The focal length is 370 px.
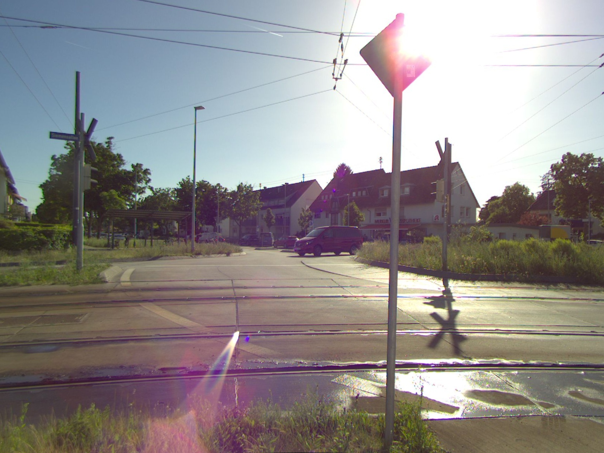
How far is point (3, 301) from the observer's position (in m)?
7.09

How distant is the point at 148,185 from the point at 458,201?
40608mm

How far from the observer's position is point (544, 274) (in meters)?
11.6

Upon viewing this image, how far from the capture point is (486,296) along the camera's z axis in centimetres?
835

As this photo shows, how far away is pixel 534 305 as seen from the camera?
7.27 metres

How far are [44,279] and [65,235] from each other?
1502cm

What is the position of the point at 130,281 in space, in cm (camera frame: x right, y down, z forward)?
(-454, 138, 987)

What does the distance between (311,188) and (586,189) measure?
44.4 metres

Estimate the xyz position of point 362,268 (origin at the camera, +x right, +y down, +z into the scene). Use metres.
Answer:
(2.14, 1.41, 13.05)

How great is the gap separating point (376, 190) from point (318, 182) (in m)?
22.2

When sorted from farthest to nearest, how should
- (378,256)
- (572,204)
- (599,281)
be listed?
(572,204) > (378,256) > (599,281)

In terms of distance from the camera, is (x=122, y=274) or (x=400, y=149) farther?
(x=122, y=274)

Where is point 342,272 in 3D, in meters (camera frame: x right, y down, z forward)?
(1.34, 1.45, 12.16)

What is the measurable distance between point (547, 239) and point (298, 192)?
5983 cm

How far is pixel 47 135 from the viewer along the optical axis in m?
10.8

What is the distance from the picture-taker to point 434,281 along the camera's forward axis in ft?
34.6

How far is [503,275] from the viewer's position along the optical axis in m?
11.5

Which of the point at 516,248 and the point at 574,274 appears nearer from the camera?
the point at 574,274

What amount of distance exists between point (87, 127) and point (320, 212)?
53.0 m

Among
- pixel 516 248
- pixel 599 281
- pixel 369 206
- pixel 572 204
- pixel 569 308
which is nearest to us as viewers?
pixel 569 308

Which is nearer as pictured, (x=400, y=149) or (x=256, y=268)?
(x=400, y=149)

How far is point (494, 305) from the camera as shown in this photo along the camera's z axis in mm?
7413

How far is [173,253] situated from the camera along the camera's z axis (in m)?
20.6
